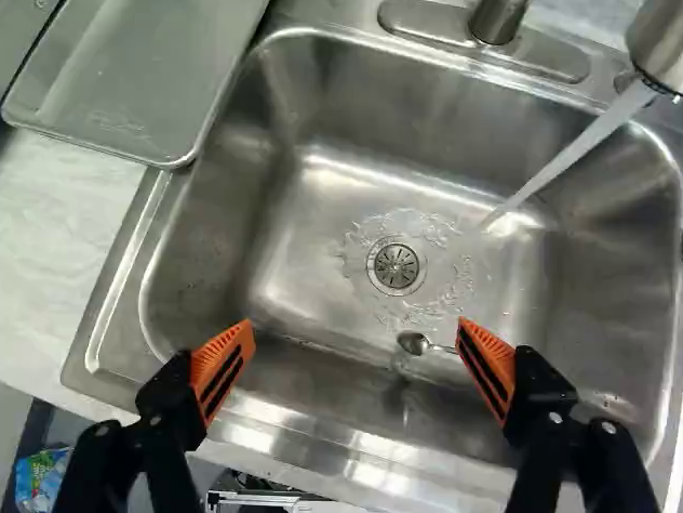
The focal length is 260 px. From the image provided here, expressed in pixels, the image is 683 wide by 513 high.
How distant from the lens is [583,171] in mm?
351

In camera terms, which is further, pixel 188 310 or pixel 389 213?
pixel 389 213

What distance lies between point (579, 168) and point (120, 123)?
582mm

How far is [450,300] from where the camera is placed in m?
0.463

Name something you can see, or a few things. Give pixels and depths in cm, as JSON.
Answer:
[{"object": "sink", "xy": [214, 240], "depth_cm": 34.1}, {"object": "spoon", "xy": [412, 344], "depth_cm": 45.0}]

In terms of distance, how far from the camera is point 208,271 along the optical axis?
0.344 meters

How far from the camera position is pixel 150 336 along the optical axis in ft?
0.843

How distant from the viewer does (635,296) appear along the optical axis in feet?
0.939

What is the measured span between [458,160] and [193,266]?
0.420 meters

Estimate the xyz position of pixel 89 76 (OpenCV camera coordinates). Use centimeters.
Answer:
(-29.2, -20.9, 30.6)

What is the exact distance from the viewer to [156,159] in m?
0.258

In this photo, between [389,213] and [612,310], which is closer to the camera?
[612,310]

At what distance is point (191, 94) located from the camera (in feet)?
0.974

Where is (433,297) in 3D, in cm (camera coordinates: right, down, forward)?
(17.1, 7.6, 46.7)

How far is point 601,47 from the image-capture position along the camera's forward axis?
11.92 inches

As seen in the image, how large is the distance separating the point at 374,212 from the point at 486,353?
1.261 ft

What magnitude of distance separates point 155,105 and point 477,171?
454mm

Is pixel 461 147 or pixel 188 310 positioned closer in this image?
pixel 188 310
